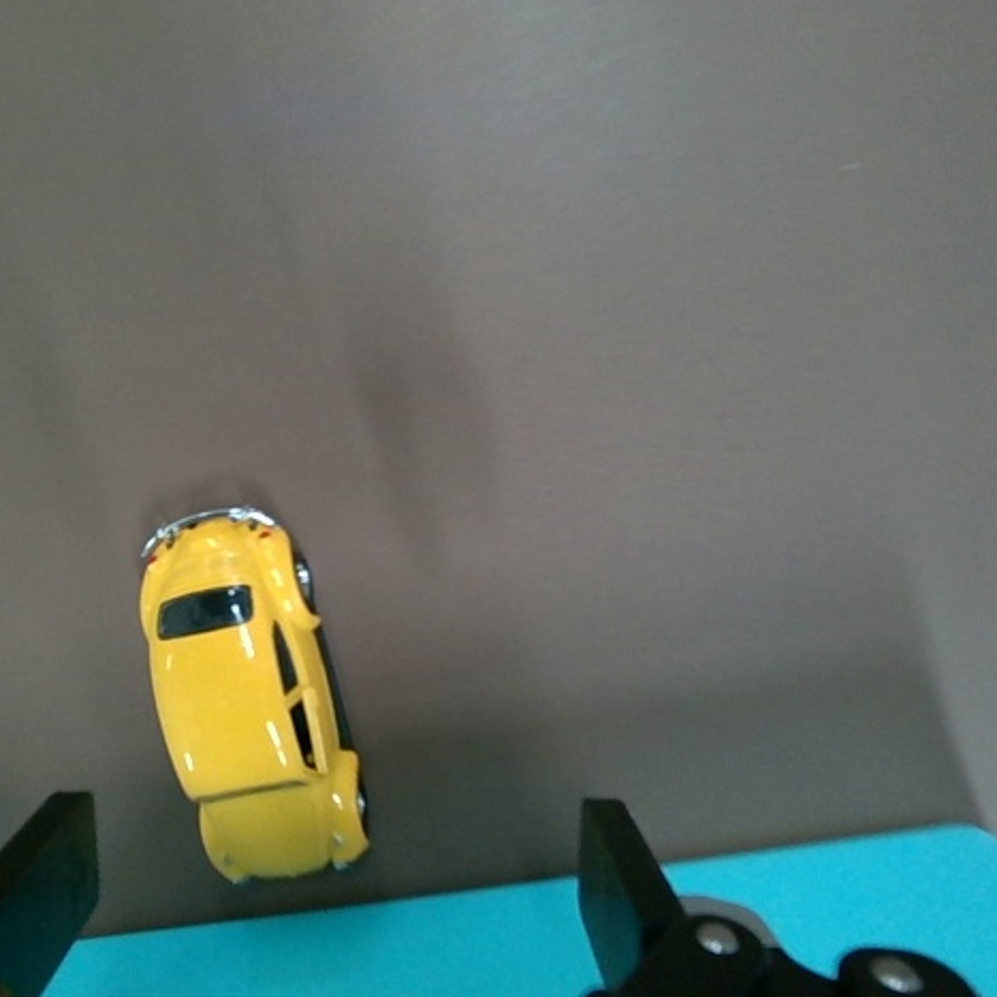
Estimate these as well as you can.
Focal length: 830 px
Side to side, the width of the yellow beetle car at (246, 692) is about 46 mm.
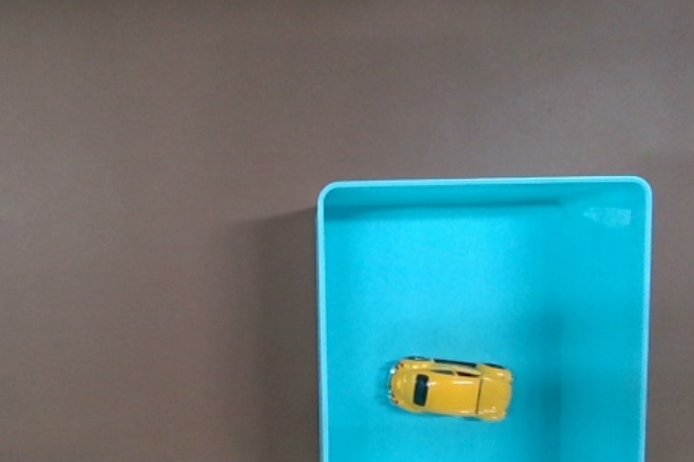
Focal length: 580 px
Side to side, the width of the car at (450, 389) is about 46 mm.
